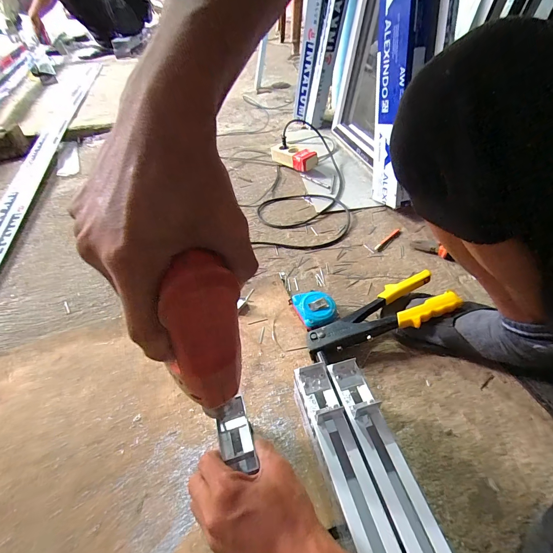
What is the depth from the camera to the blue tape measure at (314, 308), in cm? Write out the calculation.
Opposite edges: (296, 314), (334, 300)
Actual size across the line of sight ≈ 7.1 cm
Size in the image = √((334 - 296)² + (314 - 300)²) = 40 px
Focal length ≈ 300 px
Distance from the camera = focal length × actual size / size in the image = 300 × 7.1 / 40 = 53.2 cm
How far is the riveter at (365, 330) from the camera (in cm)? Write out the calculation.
Opposite edges: (308, 351), (454, 292)
Actual size across the line of sight ≈ 26.0 cm
Size in the image = √((454 - 308)² + (351 - 292)²) = 157 px
Distance from the camera = focal length × actual size / size in the image = 300 × 26.0 / 157 = 49.7 cm
